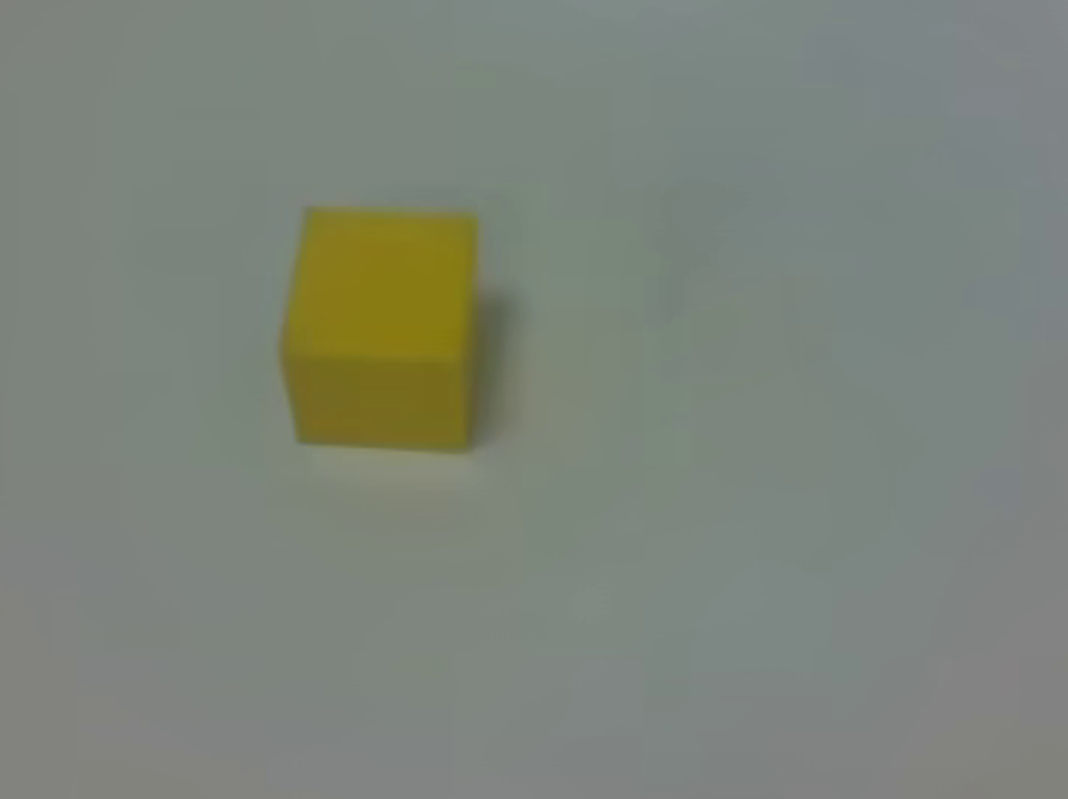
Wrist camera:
How wide does the yellow cube measure, in mm? Just the number. 41
depth from camera for the yellow cube
Give it in mm. Just the number. 383
